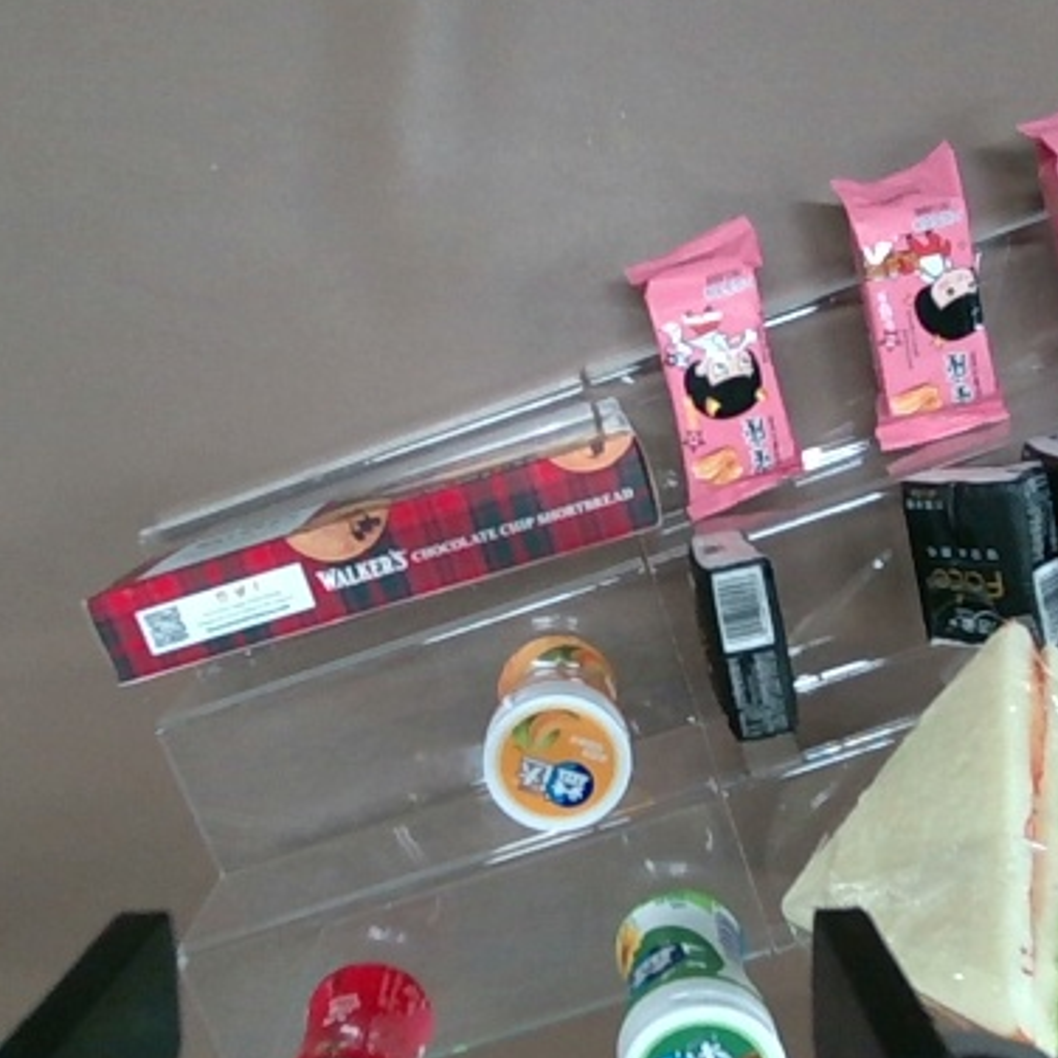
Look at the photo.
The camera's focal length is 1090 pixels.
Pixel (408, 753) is 1.0 inches above the table.
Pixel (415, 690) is 1.0 inches above the table.
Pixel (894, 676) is 0.6 inches above the table.
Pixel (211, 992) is 5.7 inches above the table.
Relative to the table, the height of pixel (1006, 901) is 9.3 inches.
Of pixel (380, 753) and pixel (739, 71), pixel (739, 71) is lower.
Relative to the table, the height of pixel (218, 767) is 1.1 inches.
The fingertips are 16.0 inches off the table.
